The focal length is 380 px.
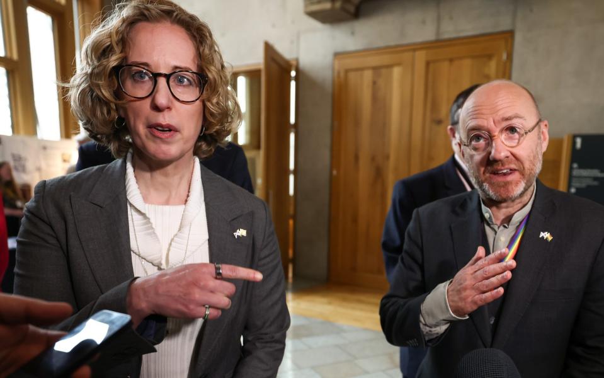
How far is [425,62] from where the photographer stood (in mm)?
4527

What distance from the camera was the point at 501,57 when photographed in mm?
4148

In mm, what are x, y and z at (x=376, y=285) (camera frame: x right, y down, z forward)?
(988, 1266, 5000)

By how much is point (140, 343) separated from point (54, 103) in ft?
11.6

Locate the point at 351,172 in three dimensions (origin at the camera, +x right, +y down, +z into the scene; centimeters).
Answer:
(66, -22, 510)

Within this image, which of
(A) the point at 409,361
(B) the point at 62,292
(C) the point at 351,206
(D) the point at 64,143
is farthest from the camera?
(C) the point at 351,206

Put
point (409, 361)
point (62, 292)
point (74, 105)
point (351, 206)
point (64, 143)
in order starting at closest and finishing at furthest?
point (62, 292)
point (74, 105)
point (409, 361)
point (64, 143)
point (351, 206)

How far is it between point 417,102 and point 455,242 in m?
3.51

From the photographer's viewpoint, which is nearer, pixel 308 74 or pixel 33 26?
pixel 33 26

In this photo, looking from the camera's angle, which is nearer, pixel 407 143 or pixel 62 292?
pixel 62 292

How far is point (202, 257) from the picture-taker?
1.13 m

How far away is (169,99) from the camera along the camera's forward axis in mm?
1069

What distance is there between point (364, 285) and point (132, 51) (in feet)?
14.9

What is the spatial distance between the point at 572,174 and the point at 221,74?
3680mm

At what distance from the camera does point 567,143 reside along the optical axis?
11.9 feet

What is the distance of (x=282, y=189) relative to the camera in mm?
5074

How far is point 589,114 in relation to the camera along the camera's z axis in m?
3.79

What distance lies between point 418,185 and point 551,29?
3017 millimetres

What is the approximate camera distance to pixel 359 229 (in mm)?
5102

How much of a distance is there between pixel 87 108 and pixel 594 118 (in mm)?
4442

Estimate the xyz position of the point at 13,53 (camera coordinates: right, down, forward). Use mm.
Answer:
(-2334, -1098, 3070)

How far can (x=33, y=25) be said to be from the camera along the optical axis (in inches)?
131

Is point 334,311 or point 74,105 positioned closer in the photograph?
point 74,105
